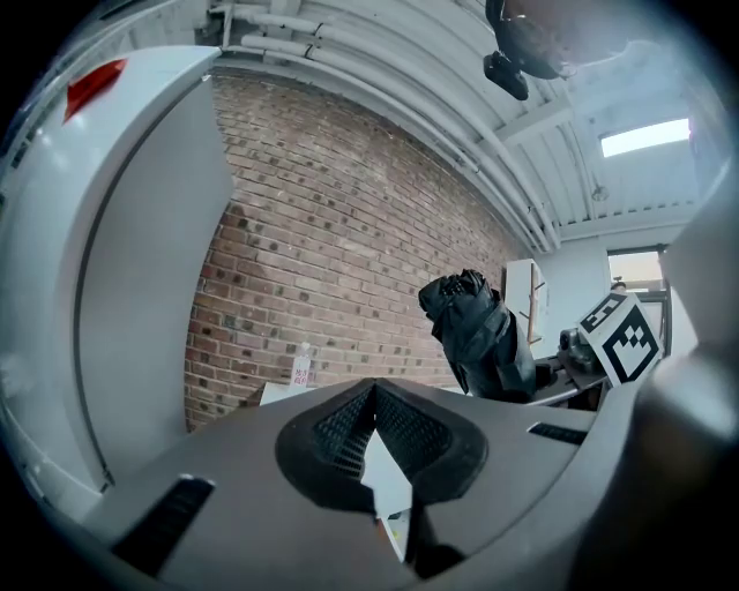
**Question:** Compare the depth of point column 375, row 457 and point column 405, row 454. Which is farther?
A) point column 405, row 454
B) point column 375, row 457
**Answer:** B

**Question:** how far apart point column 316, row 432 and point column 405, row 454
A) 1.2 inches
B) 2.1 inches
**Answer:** B

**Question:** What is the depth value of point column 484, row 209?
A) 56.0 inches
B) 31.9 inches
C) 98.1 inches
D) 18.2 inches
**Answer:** A

